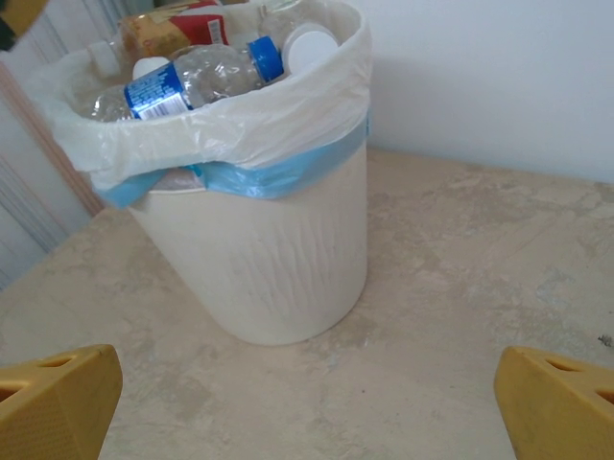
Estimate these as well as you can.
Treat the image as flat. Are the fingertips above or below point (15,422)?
The fingertips appear above point (15,422) in the image.
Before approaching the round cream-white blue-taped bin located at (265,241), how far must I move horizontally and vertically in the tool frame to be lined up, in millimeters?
It's 35 millimeters to the left and 73 millimeters down.
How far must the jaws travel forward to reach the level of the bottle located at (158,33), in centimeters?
31.7 centimeters or so.
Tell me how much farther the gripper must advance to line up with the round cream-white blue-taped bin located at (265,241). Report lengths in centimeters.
Close to 19.5 centimeters.
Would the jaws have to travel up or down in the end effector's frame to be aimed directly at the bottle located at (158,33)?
In the gripper's frame, pointing straight at the bottle located at (158,33) requires the gripper to move up.
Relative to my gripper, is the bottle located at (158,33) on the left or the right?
Looks like left.
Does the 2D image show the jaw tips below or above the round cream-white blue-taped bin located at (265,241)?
In the 2D image, the jaw tips are below the round cream-white blue-taped bin located at (265,241).
